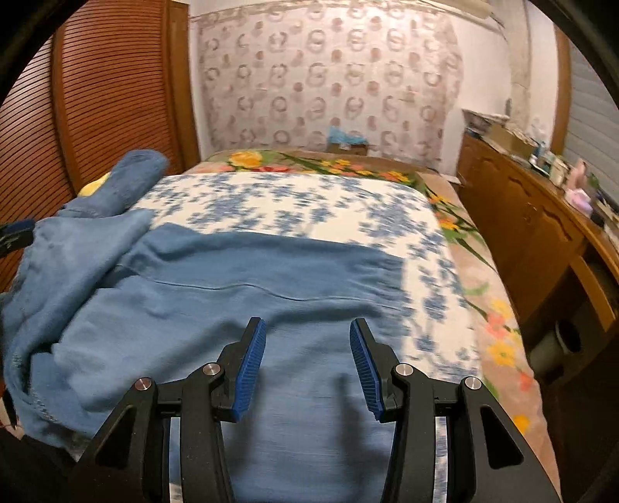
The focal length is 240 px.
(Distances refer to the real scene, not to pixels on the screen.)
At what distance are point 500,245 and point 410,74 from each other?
1428mm

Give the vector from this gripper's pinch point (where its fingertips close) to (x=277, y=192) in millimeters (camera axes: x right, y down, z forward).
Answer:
(-41, -148, 218)

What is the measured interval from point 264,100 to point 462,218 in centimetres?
181.6

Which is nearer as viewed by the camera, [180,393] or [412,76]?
[180,393]

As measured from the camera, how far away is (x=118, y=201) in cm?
37.8

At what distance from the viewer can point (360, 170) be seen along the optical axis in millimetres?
1196

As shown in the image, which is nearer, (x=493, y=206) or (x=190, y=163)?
(x=493, y=206)

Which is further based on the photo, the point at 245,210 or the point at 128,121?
the point at 128,121

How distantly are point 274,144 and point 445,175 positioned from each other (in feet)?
5.04

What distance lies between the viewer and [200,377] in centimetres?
7.2

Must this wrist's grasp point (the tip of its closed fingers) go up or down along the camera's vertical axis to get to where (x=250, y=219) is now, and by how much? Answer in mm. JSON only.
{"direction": "up", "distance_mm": 99}

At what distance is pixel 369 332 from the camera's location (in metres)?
0.10

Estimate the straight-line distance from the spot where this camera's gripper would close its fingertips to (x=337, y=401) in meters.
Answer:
0.05

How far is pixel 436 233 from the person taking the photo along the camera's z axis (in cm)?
29.3

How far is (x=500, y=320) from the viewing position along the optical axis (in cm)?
50.2

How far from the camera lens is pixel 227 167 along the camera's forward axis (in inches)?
47.26

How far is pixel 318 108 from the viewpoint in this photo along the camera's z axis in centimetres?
172.6

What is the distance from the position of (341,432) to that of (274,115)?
87.89 inches

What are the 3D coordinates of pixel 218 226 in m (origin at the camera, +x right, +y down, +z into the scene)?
(-0.106, -0.052, 0.284)

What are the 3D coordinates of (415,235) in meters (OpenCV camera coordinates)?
(0.139, -0.043, 0.287)

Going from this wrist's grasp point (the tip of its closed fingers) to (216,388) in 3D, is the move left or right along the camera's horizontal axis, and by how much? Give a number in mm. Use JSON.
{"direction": "left", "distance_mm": 31}

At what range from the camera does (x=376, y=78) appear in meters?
1.44

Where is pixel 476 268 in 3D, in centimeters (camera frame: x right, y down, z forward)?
(55.1, -0.3, 65.2)

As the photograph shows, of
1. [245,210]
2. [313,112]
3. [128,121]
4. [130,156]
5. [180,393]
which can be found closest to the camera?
[180,393]

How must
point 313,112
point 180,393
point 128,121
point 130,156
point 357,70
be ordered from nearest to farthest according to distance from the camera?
point 180,393 < point 130,156 < point 128,121 < point 357,70 < point 313,112

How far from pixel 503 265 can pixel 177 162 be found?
1.98 m

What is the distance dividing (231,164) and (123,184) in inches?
36.36
